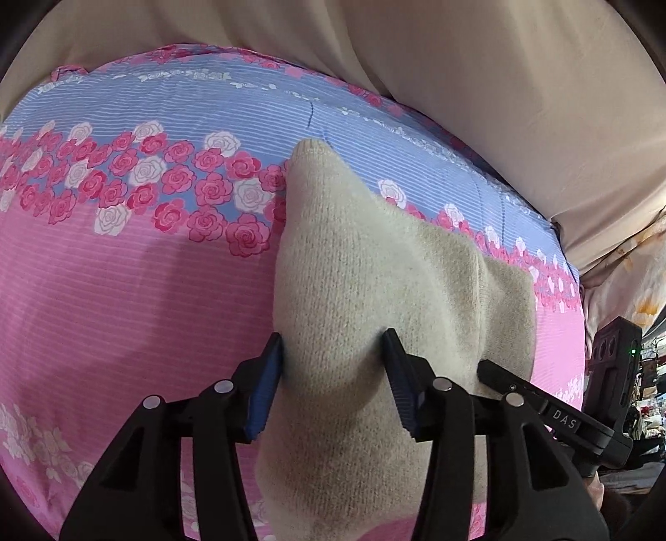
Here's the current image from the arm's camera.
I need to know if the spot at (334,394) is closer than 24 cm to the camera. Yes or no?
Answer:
yes
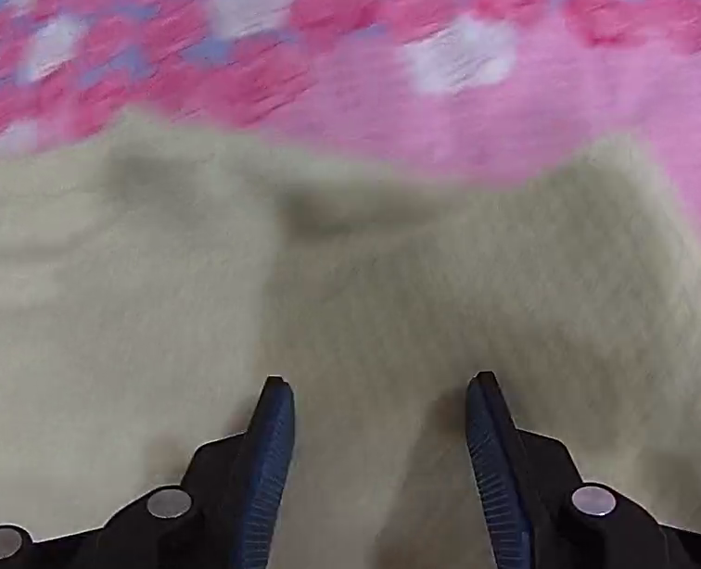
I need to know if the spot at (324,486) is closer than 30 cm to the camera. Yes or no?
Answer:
yes
